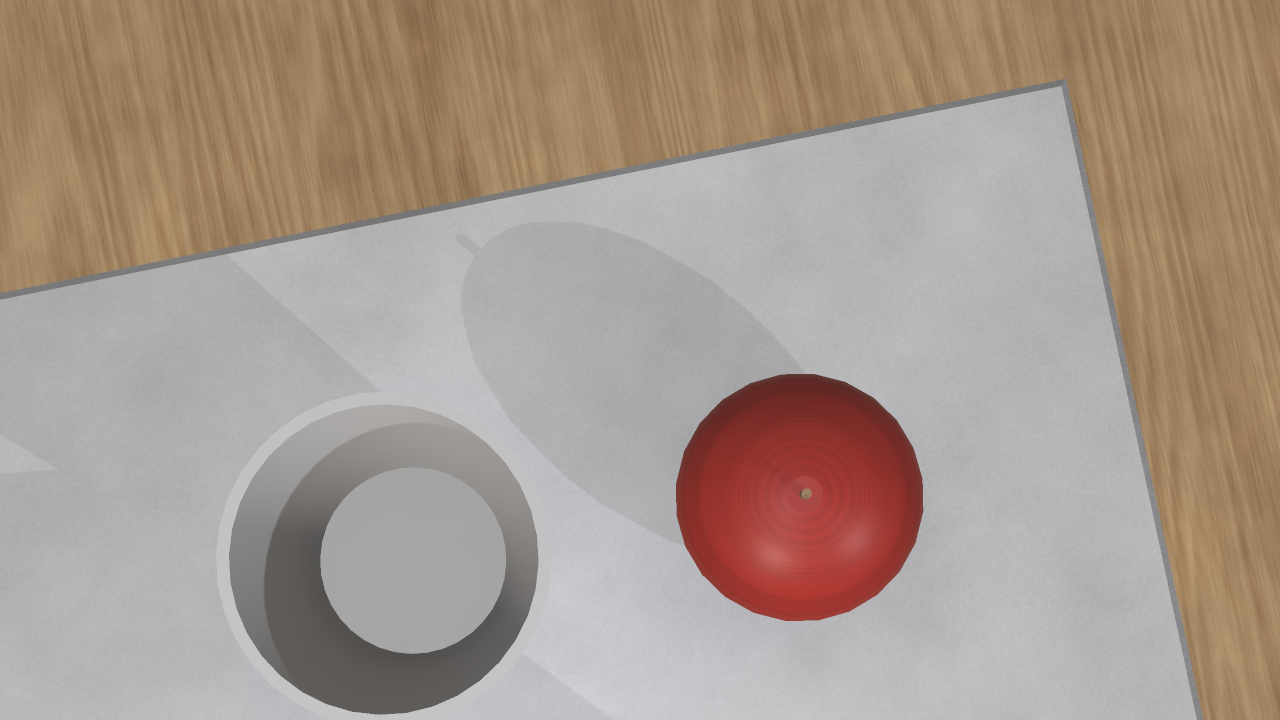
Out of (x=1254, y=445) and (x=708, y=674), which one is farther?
(x=1254, y=445)

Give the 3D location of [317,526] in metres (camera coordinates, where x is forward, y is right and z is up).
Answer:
(0.783, -0.083, -0.043)

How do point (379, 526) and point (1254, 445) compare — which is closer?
point (379, 526)

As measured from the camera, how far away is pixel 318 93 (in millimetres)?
1637

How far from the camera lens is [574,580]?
2.609ft

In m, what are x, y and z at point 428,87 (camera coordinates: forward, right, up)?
(1.637, -0.114, 0.147)

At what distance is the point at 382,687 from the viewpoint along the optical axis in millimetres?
737

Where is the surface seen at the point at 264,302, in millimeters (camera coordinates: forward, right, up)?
(800, -99, 15)

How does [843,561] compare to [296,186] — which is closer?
[843,561]

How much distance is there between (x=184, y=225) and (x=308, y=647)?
0.92 metres

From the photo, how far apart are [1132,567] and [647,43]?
0.88 meters

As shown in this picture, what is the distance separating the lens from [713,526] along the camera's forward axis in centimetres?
74.7

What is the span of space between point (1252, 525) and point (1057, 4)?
298 millimetres

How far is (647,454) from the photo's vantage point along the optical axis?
79.7 cm

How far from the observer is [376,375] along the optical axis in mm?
799

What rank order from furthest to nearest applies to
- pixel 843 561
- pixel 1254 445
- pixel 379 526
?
pixel 1254 445, pixel 379 526, pixel 843 561

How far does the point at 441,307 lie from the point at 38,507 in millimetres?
118

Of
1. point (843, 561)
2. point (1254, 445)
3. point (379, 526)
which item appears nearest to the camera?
point (843, 561)

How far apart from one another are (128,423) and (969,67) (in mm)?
911

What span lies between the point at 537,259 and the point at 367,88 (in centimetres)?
85.3

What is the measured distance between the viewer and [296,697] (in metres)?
0.70

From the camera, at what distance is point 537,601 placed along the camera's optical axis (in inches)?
27.71

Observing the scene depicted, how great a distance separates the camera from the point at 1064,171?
0.80 m
